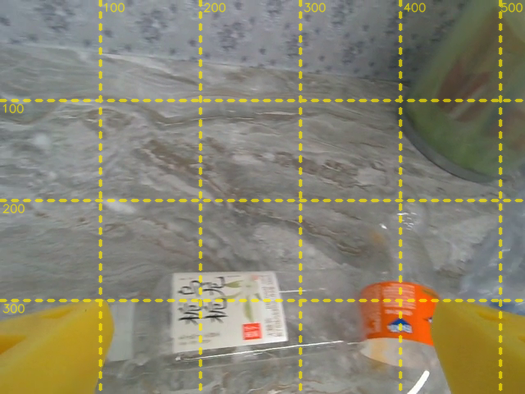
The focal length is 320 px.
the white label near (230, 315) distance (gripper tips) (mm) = 149
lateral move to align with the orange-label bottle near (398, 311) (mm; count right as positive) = 103
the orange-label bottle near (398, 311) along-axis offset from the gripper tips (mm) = 125
